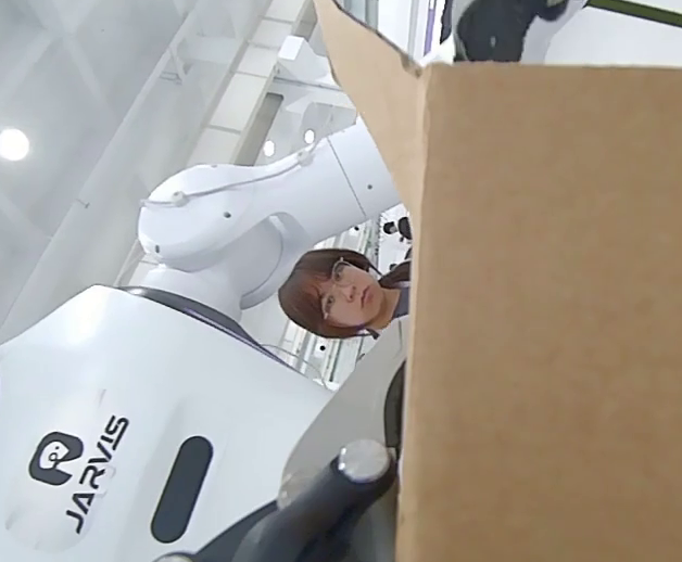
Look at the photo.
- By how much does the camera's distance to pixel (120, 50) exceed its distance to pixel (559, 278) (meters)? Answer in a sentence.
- Behind pixel (559, 278), at a greater camera distance, sits pixel (120, 50), by 4.8 meters.
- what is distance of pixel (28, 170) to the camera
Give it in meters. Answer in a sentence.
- The distance from the camera to pixel (28, 170) is 4.6 meters.
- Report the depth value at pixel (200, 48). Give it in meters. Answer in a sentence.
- Pixel (200, 48) is at a depth of 5.6 meters.
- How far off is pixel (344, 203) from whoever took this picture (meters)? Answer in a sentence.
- In camera coordinates, pixel (344, 203) has a depth of 0.5 meters.
